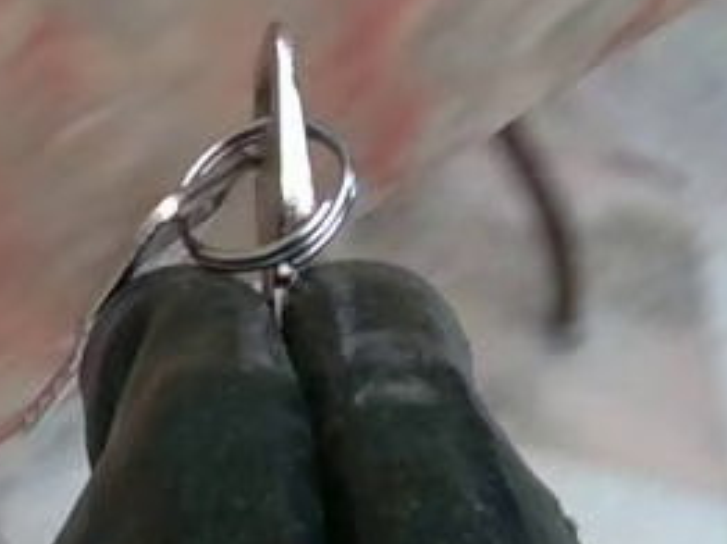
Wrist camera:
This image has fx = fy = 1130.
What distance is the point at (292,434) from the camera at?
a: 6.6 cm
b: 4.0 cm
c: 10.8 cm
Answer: a
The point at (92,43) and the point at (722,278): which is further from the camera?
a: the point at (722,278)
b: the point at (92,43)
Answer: a
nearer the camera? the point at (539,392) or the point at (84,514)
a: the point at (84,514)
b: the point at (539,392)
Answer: a
